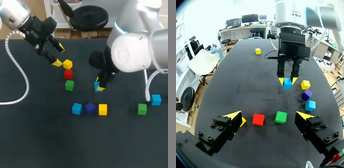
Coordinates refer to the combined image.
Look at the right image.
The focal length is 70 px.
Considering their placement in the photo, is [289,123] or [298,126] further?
[289,123]

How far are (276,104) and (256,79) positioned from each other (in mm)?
140

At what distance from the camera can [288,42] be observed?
0.153 m

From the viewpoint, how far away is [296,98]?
0.262 meters

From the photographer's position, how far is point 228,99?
0.269 meters

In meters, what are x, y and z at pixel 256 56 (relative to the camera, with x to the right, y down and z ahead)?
(-0.026, -0.174, 0.446)

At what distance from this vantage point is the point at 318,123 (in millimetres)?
52

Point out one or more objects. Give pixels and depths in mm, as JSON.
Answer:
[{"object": "green cube", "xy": [281, 117], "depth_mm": 195}, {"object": "red cube", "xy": [258, 119], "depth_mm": 194}]

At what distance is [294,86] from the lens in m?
0.296

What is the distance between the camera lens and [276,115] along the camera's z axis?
0.200 m

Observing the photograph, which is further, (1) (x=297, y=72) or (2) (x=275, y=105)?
(2) (x=275, y=105)

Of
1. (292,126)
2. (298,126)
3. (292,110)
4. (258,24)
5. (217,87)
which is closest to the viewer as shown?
(298,126)

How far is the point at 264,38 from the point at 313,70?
231.9cm

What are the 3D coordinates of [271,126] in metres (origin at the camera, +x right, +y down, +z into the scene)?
(0.035, 0.136, 0.204)

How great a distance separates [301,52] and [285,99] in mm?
185

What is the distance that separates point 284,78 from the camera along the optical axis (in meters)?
0.257

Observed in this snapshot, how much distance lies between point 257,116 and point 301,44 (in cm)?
23.5

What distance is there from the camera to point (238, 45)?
59.0 centimetres
